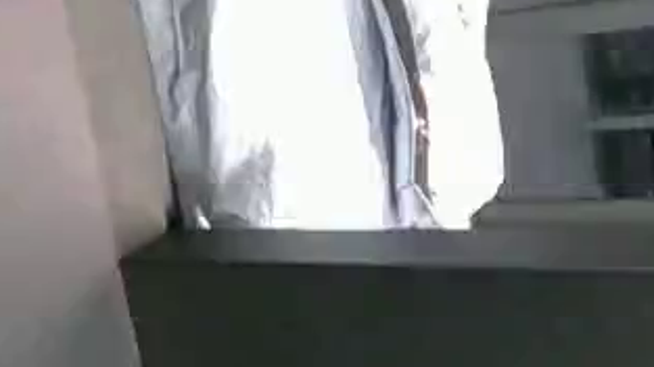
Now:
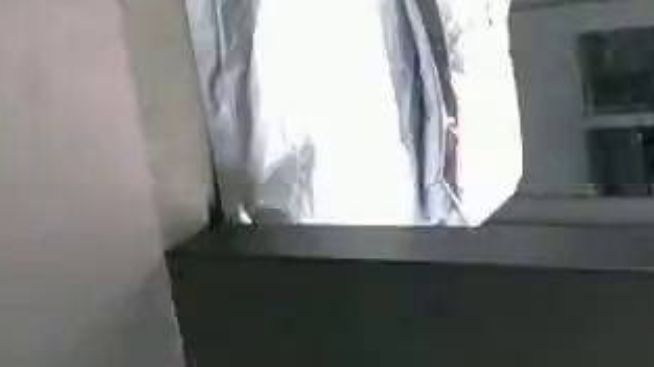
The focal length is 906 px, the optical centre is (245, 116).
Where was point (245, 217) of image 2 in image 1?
[204, 222]
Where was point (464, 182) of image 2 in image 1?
[436, 185]
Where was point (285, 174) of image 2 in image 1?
[243, 178]
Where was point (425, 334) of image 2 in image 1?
[375, 339]
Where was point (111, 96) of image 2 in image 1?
[62, 102]
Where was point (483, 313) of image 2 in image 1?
[432, 317]
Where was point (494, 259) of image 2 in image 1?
[441, 261]
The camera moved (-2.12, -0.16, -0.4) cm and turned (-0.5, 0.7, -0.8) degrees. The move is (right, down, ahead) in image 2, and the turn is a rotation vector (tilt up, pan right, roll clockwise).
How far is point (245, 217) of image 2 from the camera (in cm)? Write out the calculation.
Match in image 1: (204, 222)
Lens distortion: small
Without the rotation = (204, 222) rotated by (0.5, -0.7, 0.8) degrees = (192, 213)
Parallax in x = 192 − 245 = -53 px
Pixels from centre = 192 − 245 = -53 px
Depth = (focal length × move right − pixels from centre × move ahead) ÷ parallax = (906 × (-2.12) − (-53) × (-0.4)) ÷ (-53) = (-1920.72 − 21.2) ÷ (-53) = -1941.92 ÷ (-53) = 36.6 cm
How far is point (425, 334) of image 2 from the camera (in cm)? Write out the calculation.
Match in image 1: (375, 339)
Lens distortion: small
Without the rotation = (375, 339) rotated by (0.5, -0.7, 0.8) degrees = (360, 332)
Parallax in x = 360 − 425 = -65 px
Pixels from centre = 360 − 245 = 115 px
Depth = (focal length × move right − pixels from centre × move ahead) ÷ parallax = (906 × (-2.12) − 115 × (-0.4)) ÷ (-65) = (-1920.72 − (-46)) ÷ (-65) = -1874.72 ÷ (-65) = 28.8 cm
